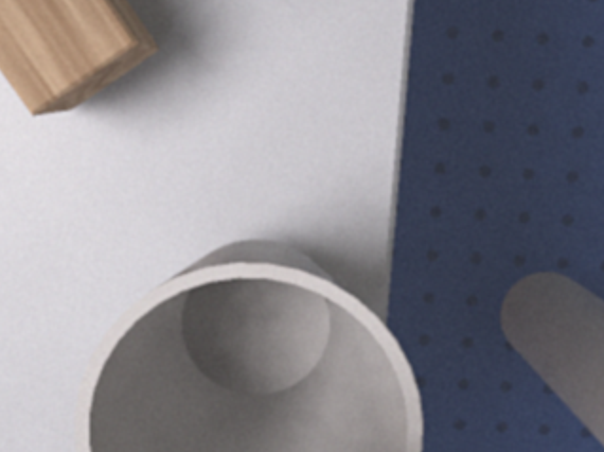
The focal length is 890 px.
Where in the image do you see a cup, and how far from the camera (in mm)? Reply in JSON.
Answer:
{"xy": [248, 415], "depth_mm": 263}

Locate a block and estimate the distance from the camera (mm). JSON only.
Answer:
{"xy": [48, 14], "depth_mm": 215}

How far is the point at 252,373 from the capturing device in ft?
0.899

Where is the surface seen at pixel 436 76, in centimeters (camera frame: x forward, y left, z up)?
(87.3, -13.2, 14.7)

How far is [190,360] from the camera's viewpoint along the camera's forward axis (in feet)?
0.890

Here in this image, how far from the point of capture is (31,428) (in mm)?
279

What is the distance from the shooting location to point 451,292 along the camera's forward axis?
0.909m

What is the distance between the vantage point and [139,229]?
27.0cm

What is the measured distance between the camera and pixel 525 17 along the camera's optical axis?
0.867m

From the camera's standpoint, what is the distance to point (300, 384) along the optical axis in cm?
27.2

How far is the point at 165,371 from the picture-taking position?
0.248m

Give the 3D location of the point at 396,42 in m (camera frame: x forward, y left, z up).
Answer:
(0.263, -0.028, 0.054)
